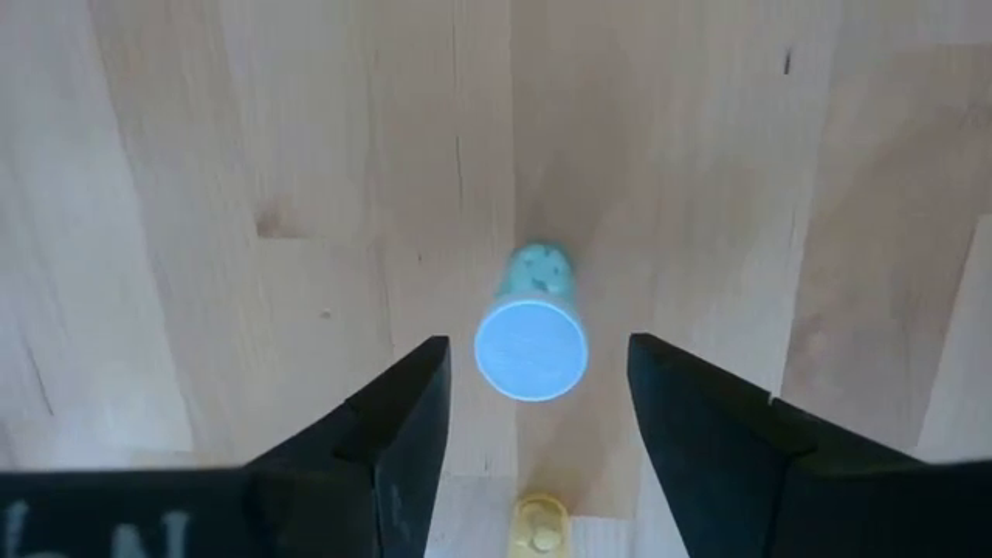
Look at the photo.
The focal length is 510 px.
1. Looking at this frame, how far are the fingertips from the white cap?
0.8 cm.
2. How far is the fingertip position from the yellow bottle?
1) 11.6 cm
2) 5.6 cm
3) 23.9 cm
1
